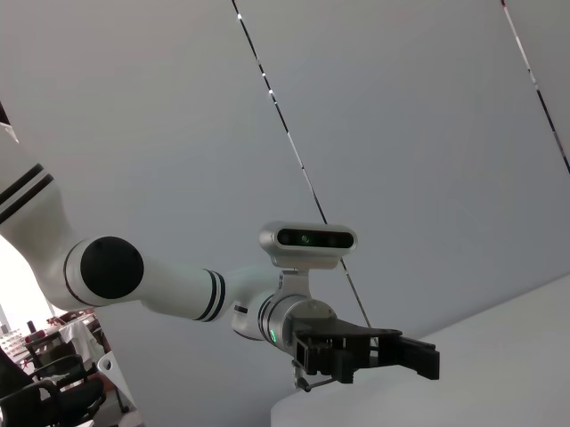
### Depth reading at the spot at pixel (315, 17)? Report lengths in centimetres. Round it.
87 centimetres

### How far away does the spot at pixel (439, 183) sit from the point where this was shot? Report lengths in centimetres. Round it.
90 centimetres

### Kindly provide the distance between the spot at pixel (203, 349) and the spot at pixel (354, 73). Report lengths in centimetres. Round it.
52 centimetres

### Find the distance between the spot at pixel (208, 95) and the spot at pixel (421, 84). Report lengths in centimetres. Round it.
35 centimetres

### What distance separates the spot at pixel (354, 73) from the camera? Report lengths in centimetres. Round it.
88 centimetres

### distance camera the spot at pixel (89, 84)
Report lengths in centimetres. Round it.
87 centimetres

### How far is the spot at pixel (421, 84) from me, looking through this camera? Report lengths in centimetres. Round it.
89 centimetres

